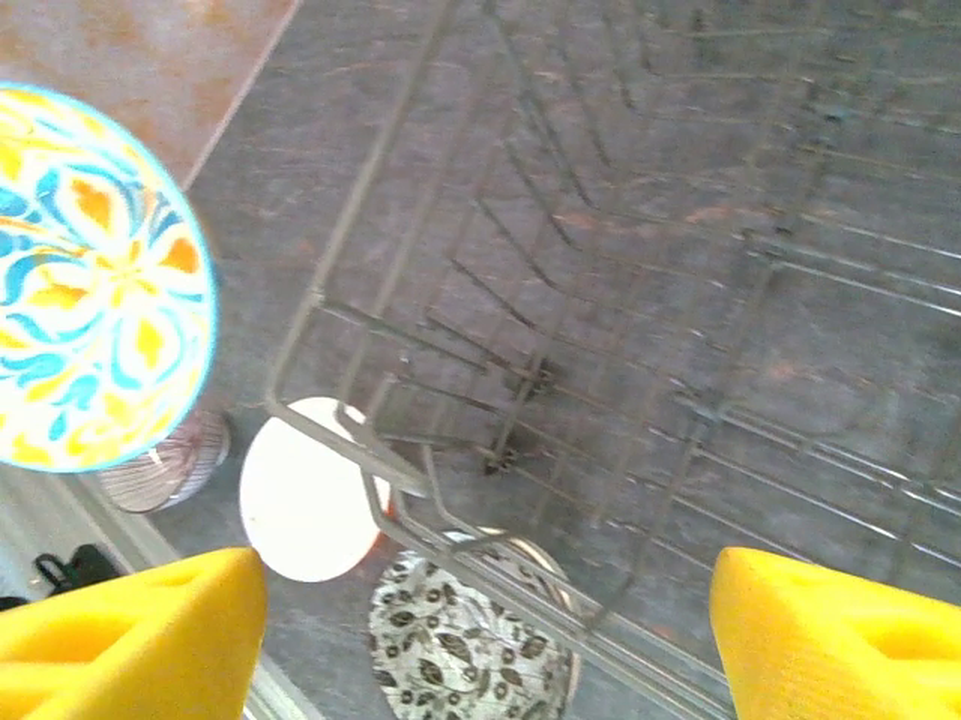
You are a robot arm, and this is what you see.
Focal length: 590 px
the dish rack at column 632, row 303 lateral displacement from the jaws:
right by 9.6 cm
fingertip-to-orange-and-teal patterned bowl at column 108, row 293 distance:
20.6 cm
